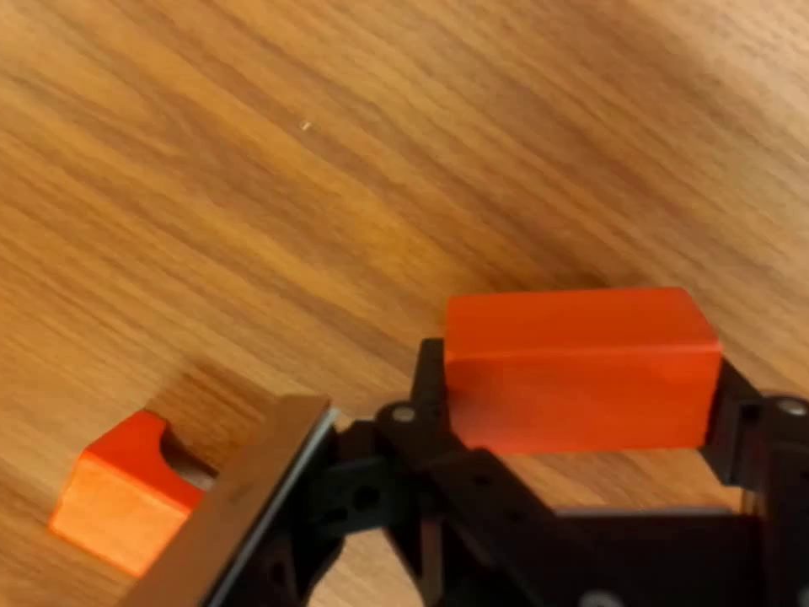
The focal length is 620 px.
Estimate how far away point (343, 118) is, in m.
0.170
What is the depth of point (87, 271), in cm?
18.8
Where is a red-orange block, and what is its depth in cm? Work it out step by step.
Position in the image: (581, 367)
Edge pixels: (445, 375), (719, 366)
Size in the image = sqrt((719 - 445)^2 + (375 - 366)^2) = 274 px
True size ≈ 6.0 cm
Distance = focal length * true size / size in the image = 620 * 6.0 / 274 = 13.6 cm
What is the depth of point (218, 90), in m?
0.171
